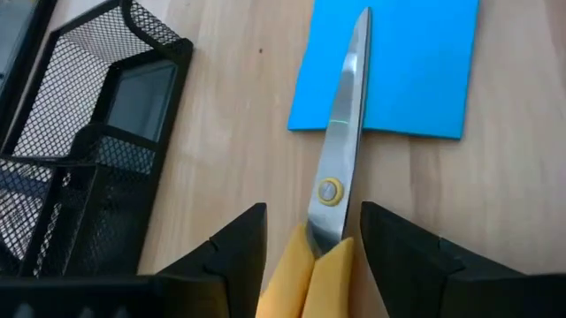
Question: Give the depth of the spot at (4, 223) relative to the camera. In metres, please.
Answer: It's 0.175 metres away.

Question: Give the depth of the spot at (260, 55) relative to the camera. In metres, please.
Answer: It's 0.178 metres away.

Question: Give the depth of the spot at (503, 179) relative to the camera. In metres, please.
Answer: It's 0.095 metres away.

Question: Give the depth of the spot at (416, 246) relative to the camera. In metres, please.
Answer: It's 0.069 metres away.

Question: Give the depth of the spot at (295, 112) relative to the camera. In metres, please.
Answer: It's 0.145 metres away.

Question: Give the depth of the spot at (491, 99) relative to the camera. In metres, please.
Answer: It's 0.104 metres away.

